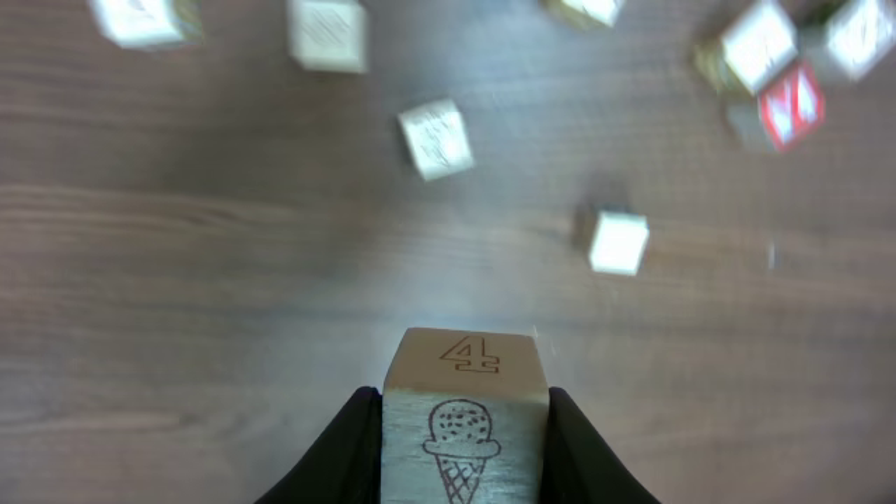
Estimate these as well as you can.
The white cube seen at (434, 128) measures 0.030 m across.
